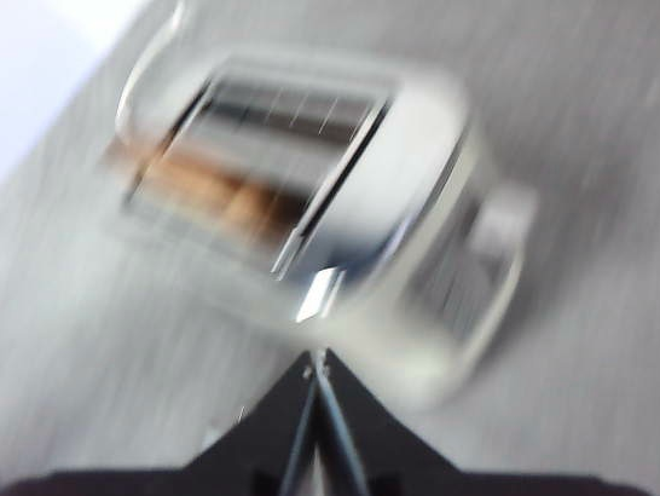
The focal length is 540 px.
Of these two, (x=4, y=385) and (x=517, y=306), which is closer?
(x=517, y=306)

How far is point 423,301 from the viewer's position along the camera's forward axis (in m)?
0.284

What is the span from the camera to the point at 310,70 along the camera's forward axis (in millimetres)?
339

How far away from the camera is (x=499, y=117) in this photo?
492 mm

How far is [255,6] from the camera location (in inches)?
31.47

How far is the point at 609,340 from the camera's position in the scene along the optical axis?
0.360m

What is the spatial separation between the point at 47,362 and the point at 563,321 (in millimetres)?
529

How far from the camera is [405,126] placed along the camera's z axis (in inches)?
11.05

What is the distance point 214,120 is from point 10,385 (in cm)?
44.8

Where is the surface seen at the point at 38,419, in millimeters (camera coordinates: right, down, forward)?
(-305, 179, 563)

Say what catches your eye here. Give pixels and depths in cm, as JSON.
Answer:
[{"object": "toaster", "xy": [404, 214], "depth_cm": 25.5}]

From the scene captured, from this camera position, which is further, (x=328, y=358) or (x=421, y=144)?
(x=421, y=144)

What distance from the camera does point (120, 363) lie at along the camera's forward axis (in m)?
0.550

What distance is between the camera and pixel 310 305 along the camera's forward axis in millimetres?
263

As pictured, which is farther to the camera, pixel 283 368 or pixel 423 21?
pixel 423 21

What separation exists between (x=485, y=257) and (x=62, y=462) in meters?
0.451

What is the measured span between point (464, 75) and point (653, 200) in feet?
0.721

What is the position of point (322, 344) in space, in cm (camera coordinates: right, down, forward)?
(-0.5, 6.1, 34.5)
